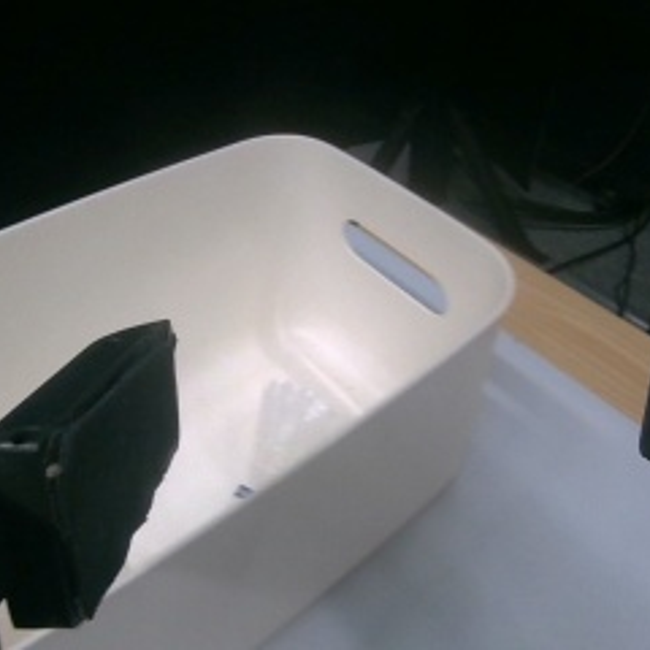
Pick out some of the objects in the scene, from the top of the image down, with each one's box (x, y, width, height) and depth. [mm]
black cable: [371, 103, 51, 73], 1486 mm
black cable: [447, 106, 100, 157], 1454 mm
black cable: [460, 198, 174, 35], 1568 mm

